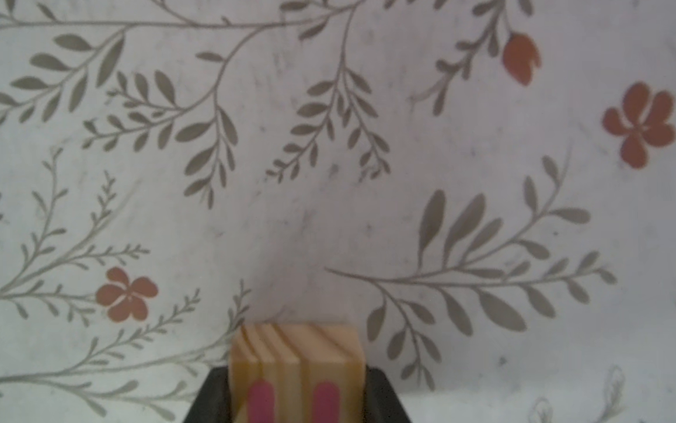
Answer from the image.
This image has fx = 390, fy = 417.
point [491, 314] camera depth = 10.4 centimetres
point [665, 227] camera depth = 10.2 centimetres
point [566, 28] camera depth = 8.9 centimetres
